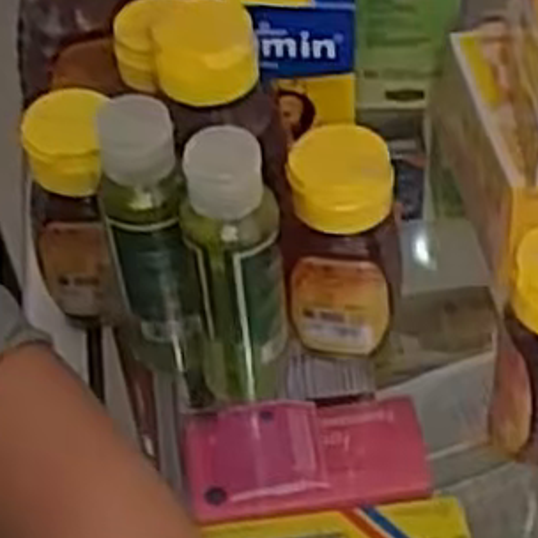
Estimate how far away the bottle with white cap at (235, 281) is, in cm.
45.8
